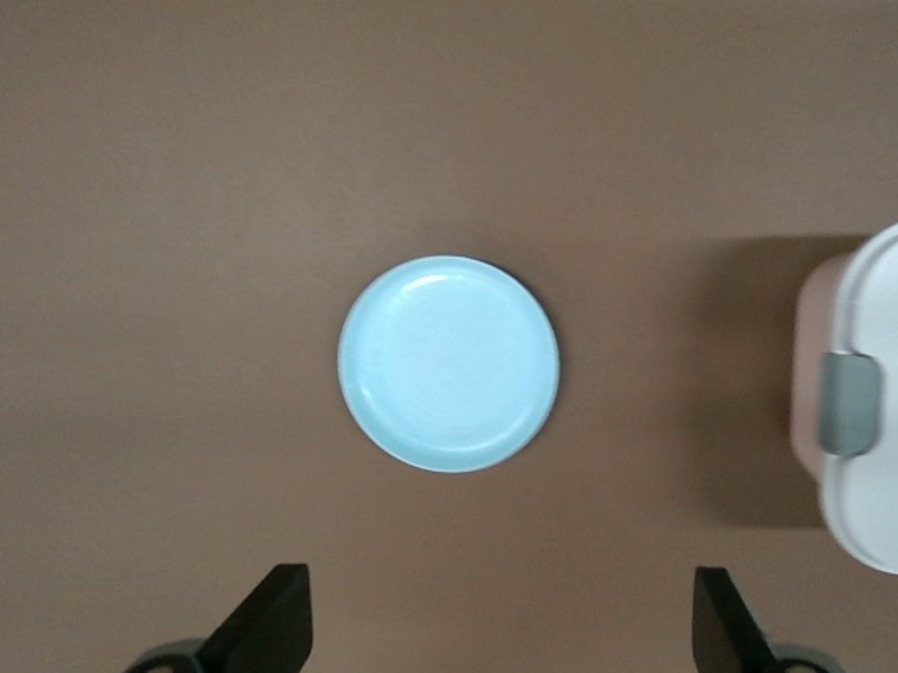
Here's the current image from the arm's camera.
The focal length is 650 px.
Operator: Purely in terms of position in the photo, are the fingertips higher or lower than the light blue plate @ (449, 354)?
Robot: lower
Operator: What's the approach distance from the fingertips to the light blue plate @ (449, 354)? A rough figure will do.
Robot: 40 cm
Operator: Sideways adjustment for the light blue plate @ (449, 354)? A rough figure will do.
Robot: 7 cm left
